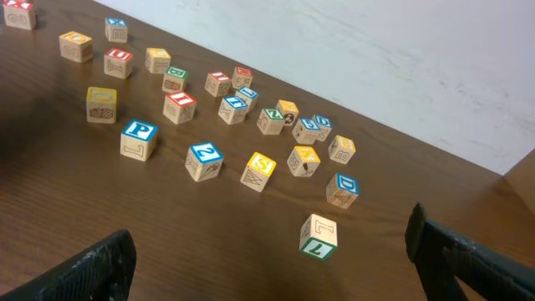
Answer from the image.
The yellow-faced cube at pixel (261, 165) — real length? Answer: The overall length of the yellow-faced cube at pixel (261, 165) works out to 4.1 centimeters.
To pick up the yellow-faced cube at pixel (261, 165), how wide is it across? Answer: The physical width of the yellow-faced cube at pixel (261, 165) comes out to 2.8 centimeters.
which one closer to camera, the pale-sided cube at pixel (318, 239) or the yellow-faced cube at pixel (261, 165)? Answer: Depth-wise, of the pale-sided cube at pixel (318, 239) and the yellow-faced cube at pixel (261, 165), the nearer is the pale-sided cube.
